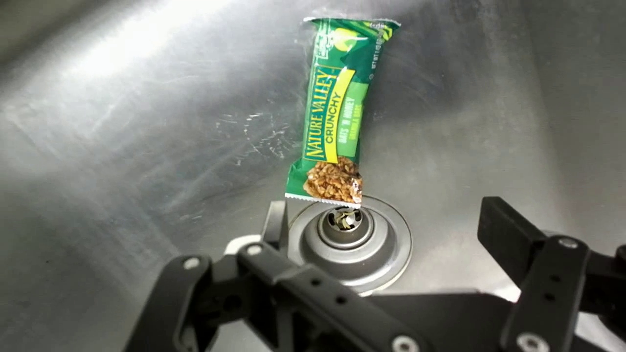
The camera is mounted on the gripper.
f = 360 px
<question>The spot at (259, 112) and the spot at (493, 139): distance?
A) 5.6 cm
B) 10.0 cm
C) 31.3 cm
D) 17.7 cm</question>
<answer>D) 17.7 cm</answer>
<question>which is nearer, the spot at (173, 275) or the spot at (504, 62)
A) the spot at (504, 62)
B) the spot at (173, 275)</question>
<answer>B) the spot at (173, 275)</answer>
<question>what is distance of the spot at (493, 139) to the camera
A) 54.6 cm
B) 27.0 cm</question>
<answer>B) 27.0 cm</answer>
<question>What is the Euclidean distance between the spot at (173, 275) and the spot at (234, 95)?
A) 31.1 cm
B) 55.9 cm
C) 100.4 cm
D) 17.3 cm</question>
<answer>D) 17.3 cm</answer>
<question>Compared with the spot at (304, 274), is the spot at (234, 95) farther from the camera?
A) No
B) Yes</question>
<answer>B) Yes</answer>
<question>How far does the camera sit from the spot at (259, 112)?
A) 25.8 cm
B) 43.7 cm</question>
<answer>A) 25.8 cm</answer>
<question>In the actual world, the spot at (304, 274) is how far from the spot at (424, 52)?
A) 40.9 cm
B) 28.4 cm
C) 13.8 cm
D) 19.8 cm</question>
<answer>D) 19.8 cm</answer>
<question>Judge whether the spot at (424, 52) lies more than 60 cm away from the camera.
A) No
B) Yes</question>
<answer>A) No</answer>
